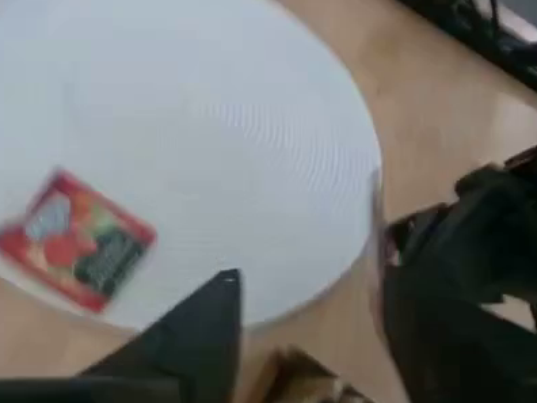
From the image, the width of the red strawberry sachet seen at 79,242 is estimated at 73mm.
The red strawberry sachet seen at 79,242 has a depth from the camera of 276mm.
